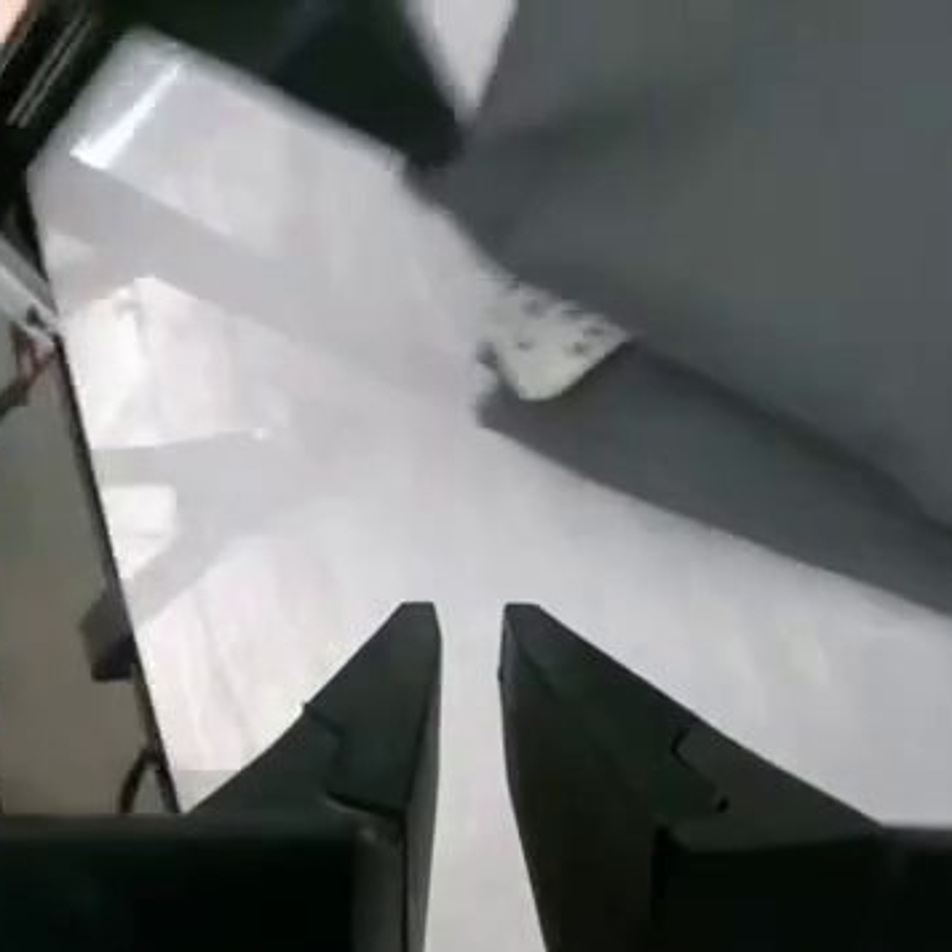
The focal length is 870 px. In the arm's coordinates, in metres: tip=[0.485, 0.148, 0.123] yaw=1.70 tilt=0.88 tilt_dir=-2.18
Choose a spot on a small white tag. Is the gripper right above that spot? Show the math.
Small white tag: at (544, 340)
Spot straight below the gripper: (795, 640)
Error right in the image ~ -0.060 m
Error up in the image ~ 0.086 m
Image right, in the arm's axes = (cos(yaw), sin(yaw)) = (cos(1.70), sin(1.70)) = (-0.129, 0.992)
Image up, in the arm's axes = (-sin(yaw), cos(yaw)) = (-0.992, -0.129)
Move = error right * image right + error up * image up = -0.060 * (-0.129, 0.992) + 0.086 * (-0.992, -0.129) = (-0.078, -0.071) m
New position = tip + move = (0.485, 0.148) + (-0.078, -0.071) = (0.407, 0.077) m
Length of the move = sqrt((-0.078)**2 + (-0.071)**2) = 0.105 m
Lined up (within 0.02 m)? 0.105 >= 0.02, so no
